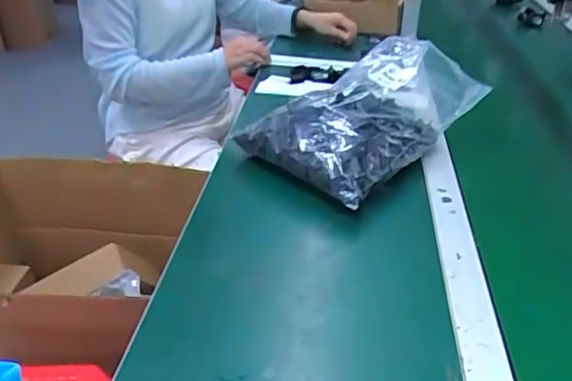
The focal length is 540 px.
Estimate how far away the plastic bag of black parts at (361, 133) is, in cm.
77.3
